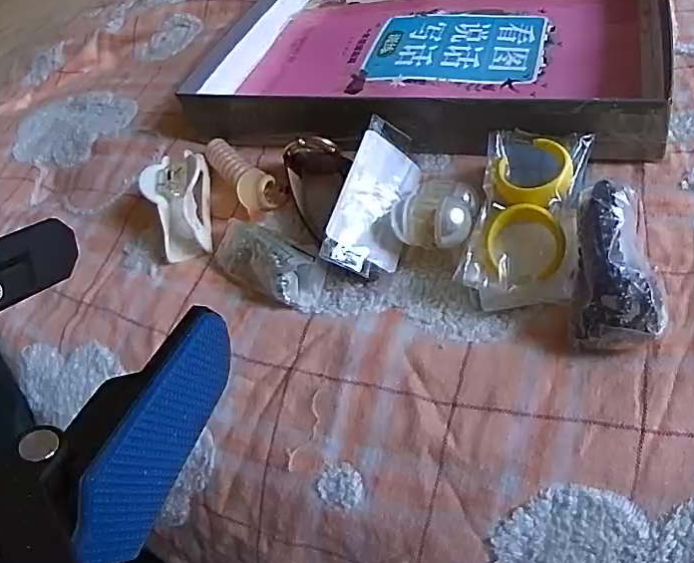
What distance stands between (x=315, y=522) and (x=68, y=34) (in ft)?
1.994

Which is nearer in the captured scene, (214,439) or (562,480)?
(562,480)

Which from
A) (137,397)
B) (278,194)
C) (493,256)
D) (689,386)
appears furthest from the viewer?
(278,194)

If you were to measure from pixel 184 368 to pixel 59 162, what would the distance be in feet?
1.359

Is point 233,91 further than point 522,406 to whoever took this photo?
Yes

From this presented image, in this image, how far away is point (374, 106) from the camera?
1.056 ft

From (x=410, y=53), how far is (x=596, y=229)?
0.718 feet

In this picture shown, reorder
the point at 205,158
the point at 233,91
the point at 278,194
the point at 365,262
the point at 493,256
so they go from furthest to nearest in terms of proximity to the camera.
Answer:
1. the point at 233,91
2. the point at 205,158
3. the point at 278,194
4. the point at 365,262
5. the point at 493,256

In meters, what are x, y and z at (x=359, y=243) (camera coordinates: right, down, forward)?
(0.006, -0.018, 0.289)

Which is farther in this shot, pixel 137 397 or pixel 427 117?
pixel 427 117

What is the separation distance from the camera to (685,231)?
26.1 cm

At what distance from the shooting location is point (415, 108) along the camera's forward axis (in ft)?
1.027

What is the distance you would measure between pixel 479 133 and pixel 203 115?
7.10 inches

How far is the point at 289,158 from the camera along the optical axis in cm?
35.2

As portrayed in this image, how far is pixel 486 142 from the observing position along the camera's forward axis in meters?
0.317

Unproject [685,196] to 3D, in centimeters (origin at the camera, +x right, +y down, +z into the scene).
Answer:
(16.8, -3.8, 27.0)

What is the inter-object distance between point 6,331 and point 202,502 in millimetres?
180

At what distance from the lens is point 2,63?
653 mm

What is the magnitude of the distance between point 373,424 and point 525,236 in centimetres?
10.7

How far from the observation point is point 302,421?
0.893ft

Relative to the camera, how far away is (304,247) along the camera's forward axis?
314 mm

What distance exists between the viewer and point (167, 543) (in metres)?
0.317

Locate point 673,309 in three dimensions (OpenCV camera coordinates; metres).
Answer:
(0.140, 0.017, 0.241)
